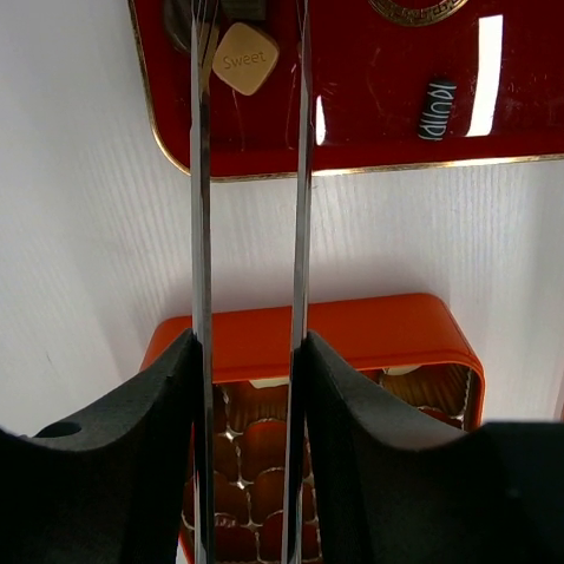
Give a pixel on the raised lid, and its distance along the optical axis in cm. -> no raised lid in this image
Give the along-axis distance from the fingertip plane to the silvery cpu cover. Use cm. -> not in this picture
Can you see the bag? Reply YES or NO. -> NO
Locate a red tray with one point. -> (542,128)
